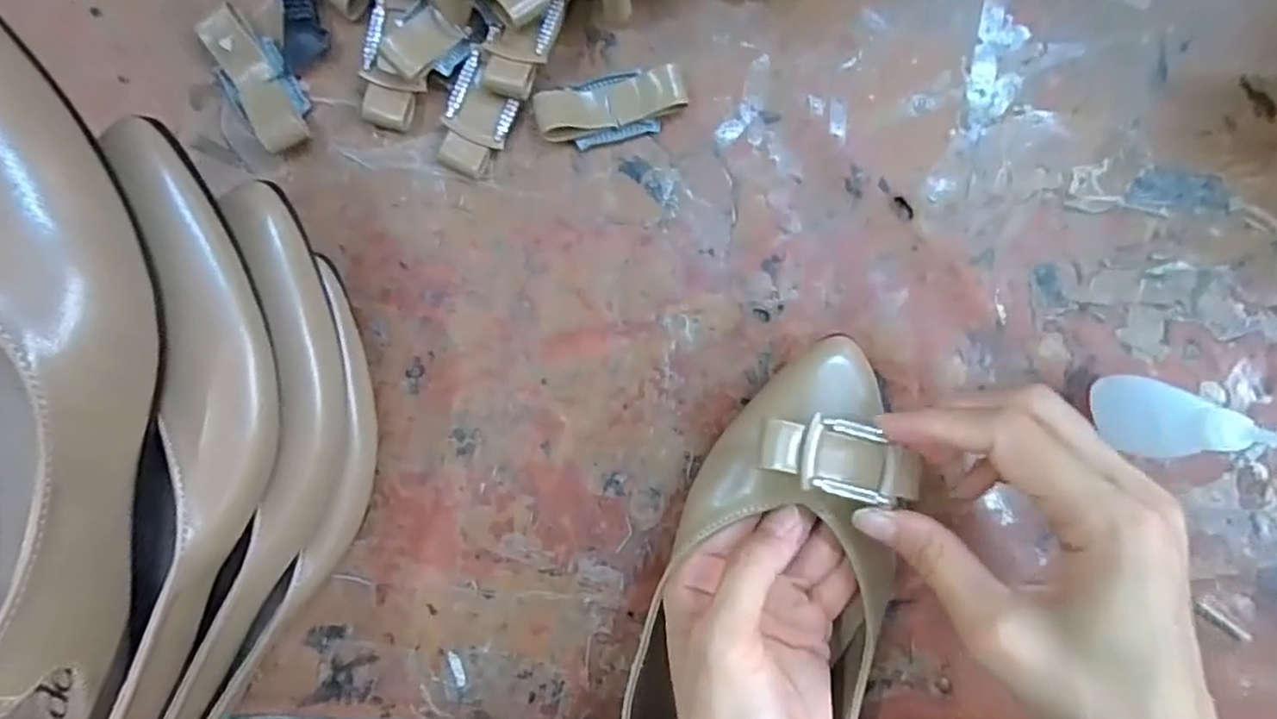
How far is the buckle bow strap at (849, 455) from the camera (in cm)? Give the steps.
Endpoints: (761, 439), (919, 476)
True size: about 5.9 cm
Size in the image = sqrt((919 - 761)^2 + (476 - 439)^2) = 162 px
Focal length: about 650 px
Depth = focal length * true size / size in the image = 650 * 5.9 / 162 = 23.7 cm
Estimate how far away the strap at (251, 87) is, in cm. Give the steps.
Endpoints: (218, 7), (297, 144)
True size: about 6.8 cm
Size in the image = sqrt((297 - 218)^2 + (144 - 7)^2) = 158 px
Depth = focal length * true size / size in the image = 650 * 6.8 / 158 = 28.0 cm
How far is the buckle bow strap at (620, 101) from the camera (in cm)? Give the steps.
Endpoints: (536, 125), (687, 91)
True size: about 6.7 cm
Size in the image = sqrt((687 - 536)^2 + (125 - 91)^2) = 155 px
Depth = focal length * true size / size in the image = 650 * 6.7 / 155 = 28.1 cm
